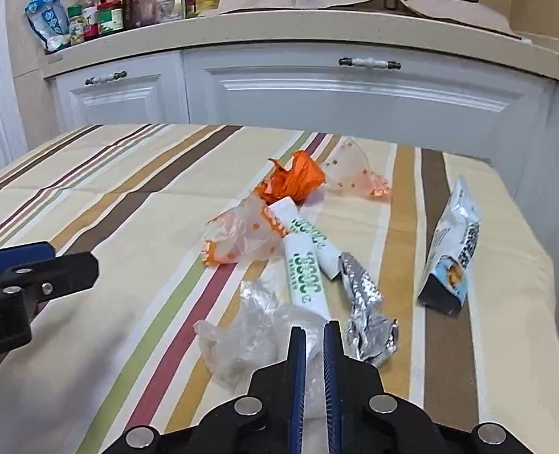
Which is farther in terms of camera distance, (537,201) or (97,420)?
(537,201)

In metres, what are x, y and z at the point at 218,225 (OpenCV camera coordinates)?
(-0.043, -0.001, 0.243)

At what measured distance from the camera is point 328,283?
22.0 centimetres

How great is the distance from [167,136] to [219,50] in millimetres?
274

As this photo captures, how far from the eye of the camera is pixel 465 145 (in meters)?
0.660

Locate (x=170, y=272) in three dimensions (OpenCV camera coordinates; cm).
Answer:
(-7.8, 3.1, 23.8)

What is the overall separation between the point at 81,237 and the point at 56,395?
16.2 cm

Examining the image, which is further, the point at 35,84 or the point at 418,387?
the point at 35,84

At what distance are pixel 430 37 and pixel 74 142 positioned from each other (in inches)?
26.51

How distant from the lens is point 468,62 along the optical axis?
1.835ft

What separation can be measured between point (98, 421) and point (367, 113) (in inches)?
26.56

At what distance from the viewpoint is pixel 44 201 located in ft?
1.155

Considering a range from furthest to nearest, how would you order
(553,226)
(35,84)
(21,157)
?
(35,84) → (553,226) → (21,157)

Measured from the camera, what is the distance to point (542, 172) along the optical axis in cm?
61.0

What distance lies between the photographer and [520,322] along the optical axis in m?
0.177

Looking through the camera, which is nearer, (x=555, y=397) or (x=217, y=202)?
(x=555, y=397)

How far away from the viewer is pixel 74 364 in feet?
0.562

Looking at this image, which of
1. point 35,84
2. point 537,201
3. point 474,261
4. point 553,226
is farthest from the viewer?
point 35,84

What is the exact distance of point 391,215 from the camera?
28.5cm

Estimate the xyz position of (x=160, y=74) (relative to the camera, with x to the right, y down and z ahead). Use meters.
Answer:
(-0.265, -0.336, 0.687)

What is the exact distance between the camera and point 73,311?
8.14 inches

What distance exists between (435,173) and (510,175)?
0.475m

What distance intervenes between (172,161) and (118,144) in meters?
0.158
